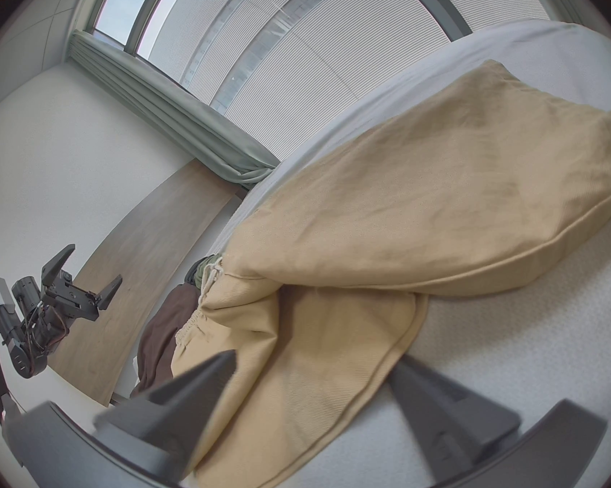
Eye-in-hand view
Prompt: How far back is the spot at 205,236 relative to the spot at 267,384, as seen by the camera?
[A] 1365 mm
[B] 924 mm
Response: B

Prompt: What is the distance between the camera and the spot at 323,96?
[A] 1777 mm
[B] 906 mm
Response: B

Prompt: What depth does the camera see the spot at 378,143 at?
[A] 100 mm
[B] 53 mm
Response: A

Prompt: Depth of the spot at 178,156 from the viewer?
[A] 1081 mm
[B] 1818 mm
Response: A

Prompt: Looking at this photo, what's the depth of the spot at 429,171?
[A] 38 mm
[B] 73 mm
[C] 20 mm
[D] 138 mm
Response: B

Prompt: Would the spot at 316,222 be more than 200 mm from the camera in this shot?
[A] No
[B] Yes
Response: A

